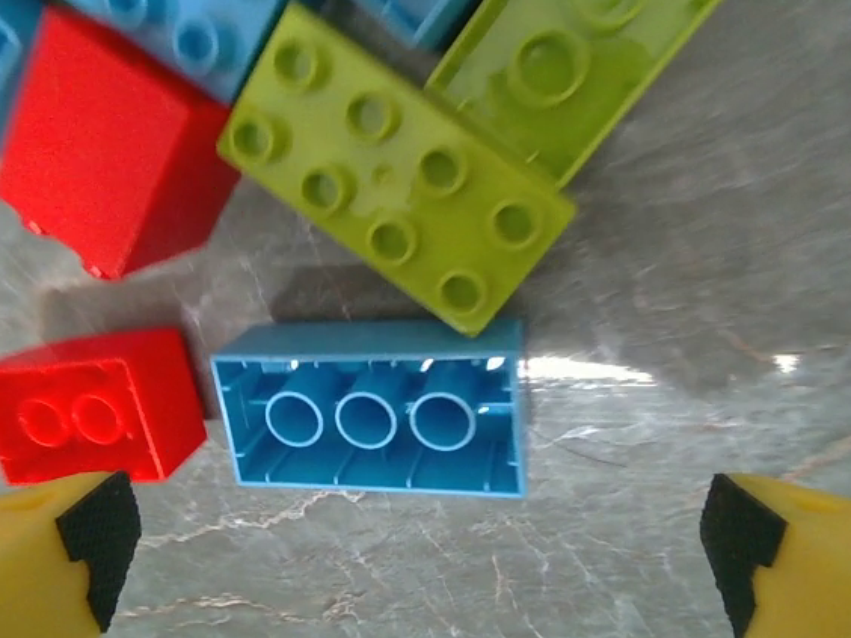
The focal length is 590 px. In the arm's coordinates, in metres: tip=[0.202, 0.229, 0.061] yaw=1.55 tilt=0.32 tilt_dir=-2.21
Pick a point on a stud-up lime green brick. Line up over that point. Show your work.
Stud-up lime green brick: pixel (445, 214)
Going straight down, the gripper lands at: (452, 422)
Gap right in the image ~ -0.002 m
Gap up in the image ~ 0.041 m
Image right, in the arm's axes = (cos(yaw), sin(yaw)) = (cos(1.55), sin(1.55)) = (0.021, 1.000)
Image up, in the arm's axes = (-sin(yaw), cos(yaw)) = (-1.000, 0.021)
Move = gap right * image right + gap up * image up = -0.002 * (0.021, 1.000) + 0.041 * (-1.000, 0.021) = (-0.041, -0.001) m
Target = tip + move = (0.202, 0.229) + (-0.041, -0.001) = (0.161, 0.228) m
Distance to move = sqrt((-0.041)**2 + (-0.001)**2) = 0.041 m
Lined up before the move (within 0.02 m)? 0.041 >= 0.02, so no
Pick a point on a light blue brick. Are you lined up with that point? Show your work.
Light blue brick: pixel (368, 404)
Going straight down, the gripper lands at: (452, 422)
Gap right in the image ~ -0.019 m
Gap up in the image ~ 0.000 m
Image right, in the arm's axes = (cos(yaw), sin(yaw)) = (cos(1.55), sin(1.55)) = (0.021, 1.000)
Image up, in the arm's axes = (-sin(yaw), cos(yaw)) = (-1.000, 0.021)
Move = gap right * image right + gap up * image up = -0.019 * (0.021, 1.000) + 0.000 * (-1.000, 0.021) = (0.000, -0.019) m
Target = tip + move = (0.202, 0.229) + (0.000, -0.019) = (0.202, 0.210) m
Distance to move = sqrt(0.000**2 + (-0.019)**2) = 0.019 m
Lined up (within 0.02 m)? 0.019 < 0.02, so yes
